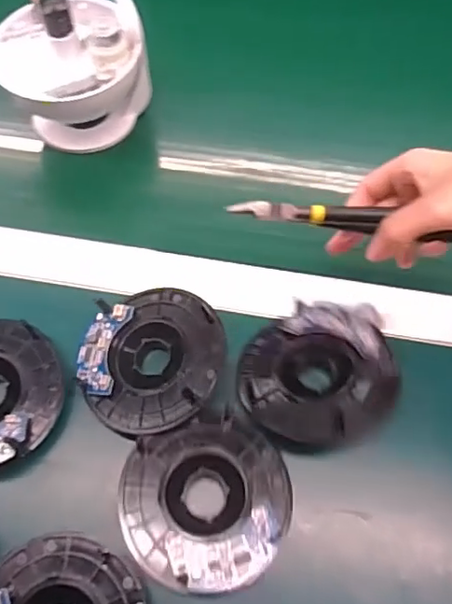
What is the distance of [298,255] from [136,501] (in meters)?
0.274

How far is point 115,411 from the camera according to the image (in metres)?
0.376

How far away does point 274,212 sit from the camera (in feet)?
1.152

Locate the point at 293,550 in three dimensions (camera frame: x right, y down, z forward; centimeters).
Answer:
(3.9, 14.7, 34.9)

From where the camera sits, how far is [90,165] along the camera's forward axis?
55.2 cm

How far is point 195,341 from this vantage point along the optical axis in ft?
1.254

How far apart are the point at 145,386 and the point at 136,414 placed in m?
0.019

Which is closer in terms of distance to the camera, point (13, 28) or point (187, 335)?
point (187, 335)

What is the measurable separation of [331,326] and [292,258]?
0.151m

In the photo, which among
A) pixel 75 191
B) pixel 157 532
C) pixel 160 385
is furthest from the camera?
pixel 75 191

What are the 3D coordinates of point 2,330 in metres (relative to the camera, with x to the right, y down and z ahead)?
(-0.157, 0.019, 0.395)

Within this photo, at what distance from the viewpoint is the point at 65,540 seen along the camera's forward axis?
0.339m

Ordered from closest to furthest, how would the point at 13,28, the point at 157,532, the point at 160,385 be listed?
the point at 157,532, the point at 160,385, the point at 13,28

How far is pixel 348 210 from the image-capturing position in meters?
0.342

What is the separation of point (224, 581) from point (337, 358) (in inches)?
6.02

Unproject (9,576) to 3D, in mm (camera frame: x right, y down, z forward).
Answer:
(-124, 156, 330)

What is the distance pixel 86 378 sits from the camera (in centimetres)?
38.0

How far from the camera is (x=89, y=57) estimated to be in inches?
17.65

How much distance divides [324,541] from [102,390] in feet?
0.543

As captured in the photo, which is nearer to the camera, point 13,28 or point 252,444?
point 252,444

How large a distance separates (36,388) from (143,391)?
0.235ft

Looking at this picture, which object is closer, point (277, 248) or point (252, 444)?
point (252, 444)

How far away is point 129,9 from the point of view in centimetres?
44.2
